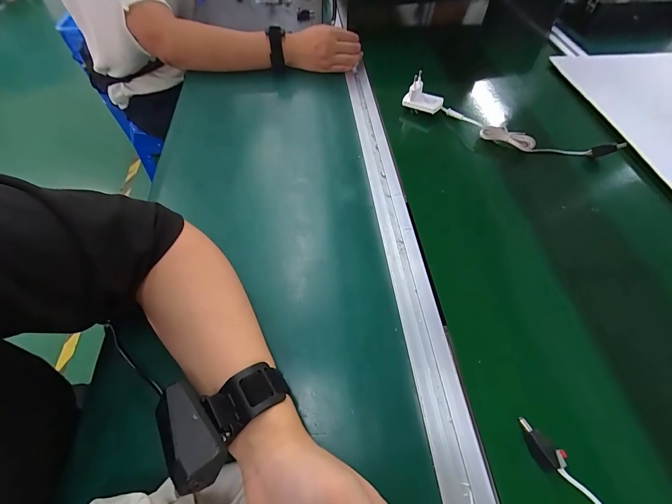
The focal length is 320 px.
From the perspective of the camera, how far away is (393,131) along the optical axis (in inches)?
22.68

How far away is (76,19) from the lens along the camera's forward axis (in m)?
0.727

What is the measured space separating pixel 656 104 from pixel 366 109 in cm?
59.1

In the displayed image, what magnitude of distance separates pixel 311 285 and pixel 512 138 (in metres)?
0.381

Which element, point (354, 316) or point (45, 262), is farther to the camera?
point (354, 316)

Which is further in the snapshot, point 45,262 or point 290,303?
point 290,303

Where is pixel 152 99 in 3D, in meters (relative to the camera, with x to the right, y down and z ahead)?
(-0.509, -0.422, 0.882)

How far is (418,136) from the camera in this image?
21.98 inches

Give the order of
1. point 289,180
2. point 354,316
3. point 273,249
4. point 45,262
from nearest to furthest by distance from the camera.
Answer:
point 45,262 < point 354,316 < point 273,249 < point 289,180

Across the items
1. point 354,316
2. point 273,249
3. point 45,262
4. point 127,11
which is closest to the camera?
point 45,262

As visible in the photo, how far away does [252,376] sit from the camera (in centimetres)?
24.1

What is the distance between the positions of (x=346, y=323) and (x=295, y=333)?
54 mm

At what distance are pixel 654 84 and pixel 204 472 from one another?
37.76 inches

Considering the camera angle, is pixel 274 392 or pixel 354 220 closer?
pixel 274 392

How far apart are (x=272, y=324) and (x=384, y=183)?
0.242 metres

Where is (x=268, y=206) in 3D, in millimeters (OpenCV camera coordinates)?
(-93, -63, 439)

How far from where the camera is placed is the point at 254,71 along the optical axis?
2.089ft

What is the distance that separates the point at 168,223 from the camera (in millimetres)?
296

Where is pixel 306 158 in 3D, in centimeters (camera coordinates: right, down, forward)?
(-4.3, -13.6, 46.4)

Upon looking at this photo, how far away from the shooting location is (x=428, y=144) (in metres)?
0.559

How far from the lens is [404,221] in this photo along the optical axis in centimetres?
40.0

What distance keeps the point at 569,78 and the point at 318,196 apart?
24.11 inches

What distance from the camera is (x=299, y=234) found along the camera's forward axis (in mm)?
389
